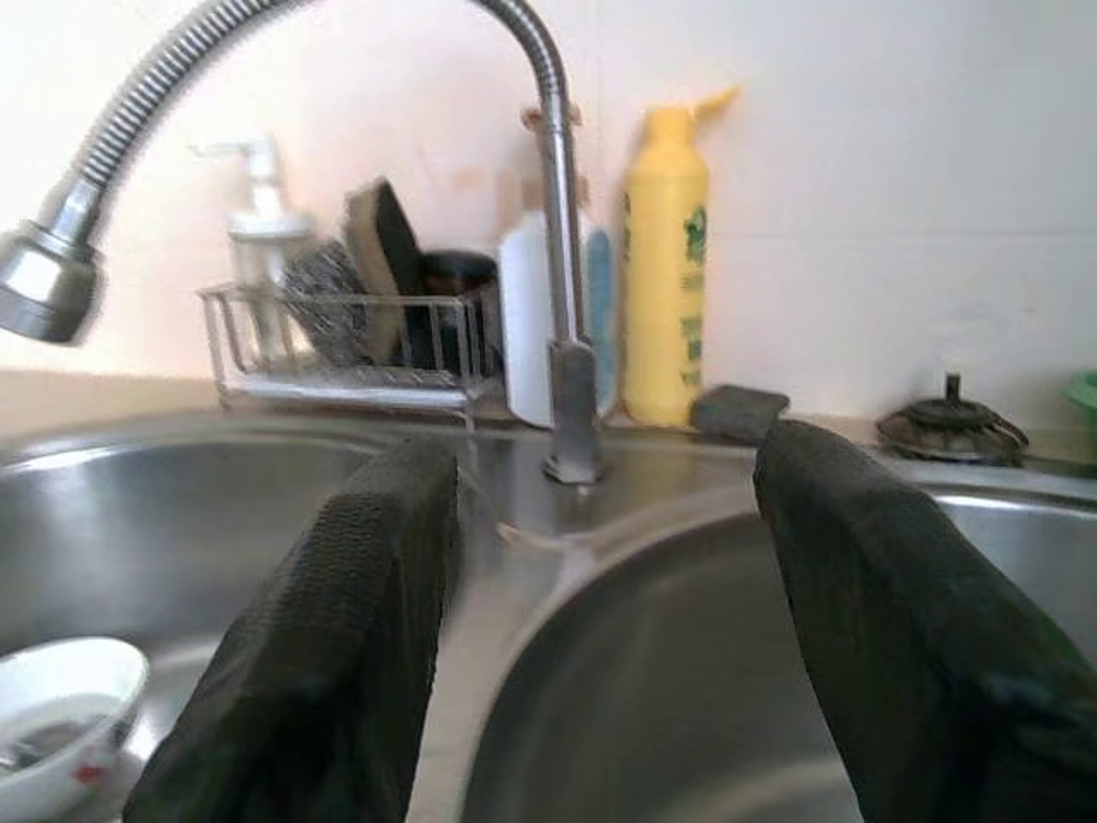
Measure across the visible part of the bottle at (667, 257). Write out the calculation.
True size ≈ 18.6 cm
Edges: (646, 424), (686, 109)
Size in the image = √((686 - 646)² + (424 - 109)²) = 318 px
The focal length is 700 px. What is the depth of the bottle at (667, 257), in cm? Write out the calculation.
Depth = focal length · true size / size in the image = 700 · 18.6 / 318 = 40.9 cm
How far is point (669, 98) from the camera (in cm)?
41.8
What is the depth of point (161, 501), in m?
0.47
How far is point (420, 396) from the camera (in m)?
0.45
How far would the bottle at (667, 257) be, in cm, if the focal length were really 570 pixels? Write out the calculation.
Depth = focal length · true size / size in the image = 570 · 18.6 / 318 = 33.3 cm
